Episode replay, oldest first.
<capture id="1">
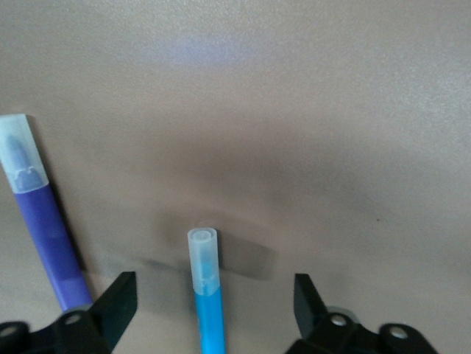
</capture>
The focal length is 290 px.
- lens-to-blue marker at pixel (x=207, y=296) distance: 15.9 centimetres
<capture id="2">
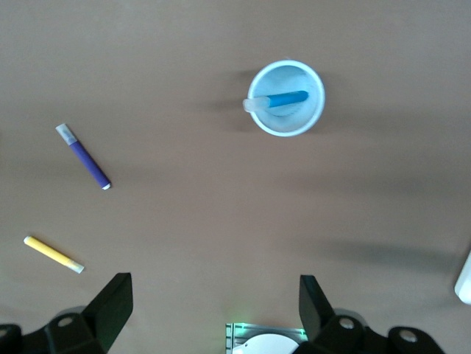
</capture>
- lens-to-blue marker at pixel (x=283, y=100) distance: 38.0 centimetres
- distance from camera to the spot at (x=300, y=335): 64.6 centimetres
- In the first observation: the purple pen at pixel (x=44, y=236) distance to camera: 14.6 centimetres
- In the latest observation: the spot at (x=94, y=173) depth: 50.9 centimetres
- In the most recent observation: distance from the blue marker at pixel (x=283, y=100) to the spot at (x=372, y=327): 54.2 centimetres
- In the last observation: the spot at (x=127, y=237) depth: 57.7 centimetres
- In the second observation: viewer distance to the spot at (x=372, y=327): 61.5 centimetres
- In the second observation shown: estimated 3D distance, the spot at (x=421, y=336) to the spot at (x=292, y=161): 39.2 centimetres
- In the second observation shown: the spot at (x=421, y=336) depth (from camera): 9.5 centimetres
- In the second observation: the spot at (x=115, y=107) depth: 46.7 centimetres
